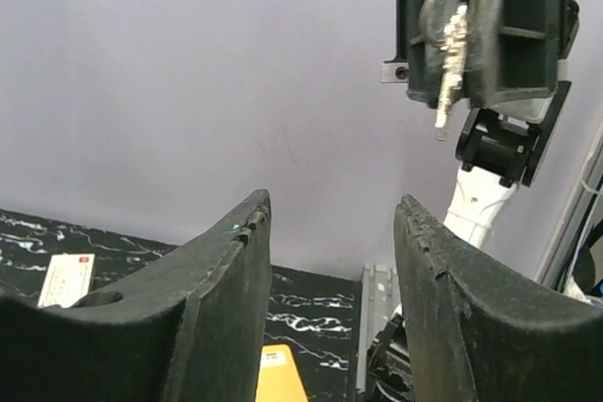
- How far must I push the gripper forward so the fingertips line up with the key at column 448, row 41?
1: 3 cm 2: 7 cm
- 1: 3 cm
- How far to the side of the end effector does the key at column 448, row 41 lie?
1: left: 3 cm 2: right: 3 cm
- 2: right: 3 cm
